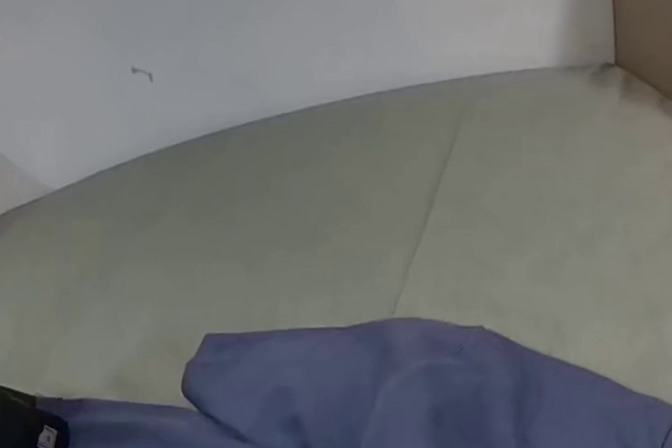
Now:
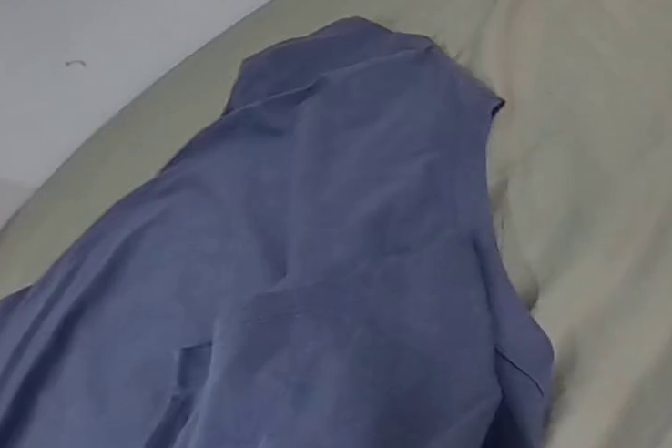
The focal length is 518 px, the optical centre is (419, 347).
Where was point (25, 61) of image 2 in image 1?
[86, 48]
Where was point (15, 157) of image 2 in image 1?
[35, 149]
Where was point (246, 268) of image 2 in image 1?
out of view
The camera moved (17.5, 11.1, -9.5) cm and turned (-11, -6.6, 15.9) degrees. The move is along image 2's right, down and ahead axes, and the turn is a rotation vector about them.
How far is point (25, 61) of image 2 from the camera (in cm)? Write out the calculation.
In image 1: (86, 48)
Lens distortion: too large to triangulate
Depth by eye ≈ 85.7 cm
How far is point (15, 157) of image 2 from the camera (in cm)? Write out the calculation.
In image 1: (35, 149)
Lens distortion: too large to triangulate
Depth by eye ≈ 102.6 cm
